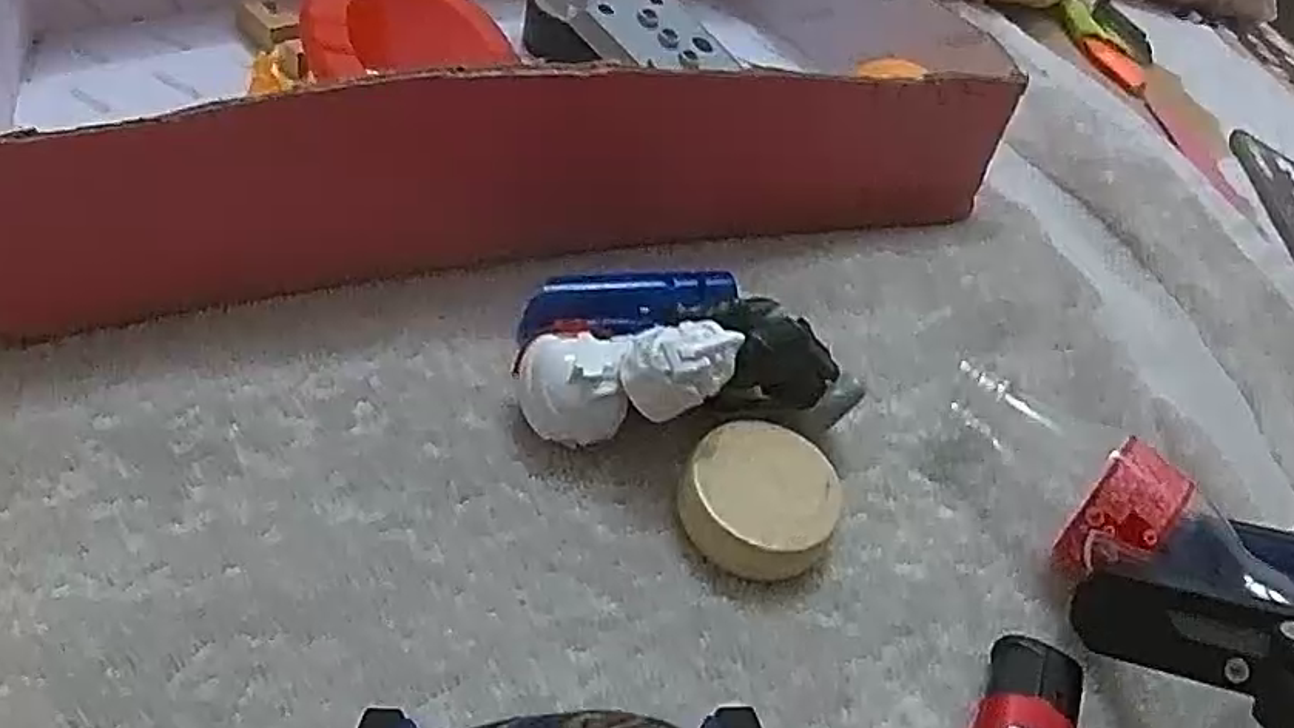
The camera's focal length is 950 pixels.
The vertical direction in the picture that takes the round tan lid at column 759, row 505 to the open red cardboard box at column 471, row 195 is up.
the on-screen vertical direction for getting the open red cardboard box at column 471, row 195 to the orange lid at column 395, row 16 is up
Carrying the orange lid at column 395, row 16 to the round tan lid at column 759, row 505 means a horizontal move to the right in the frame.
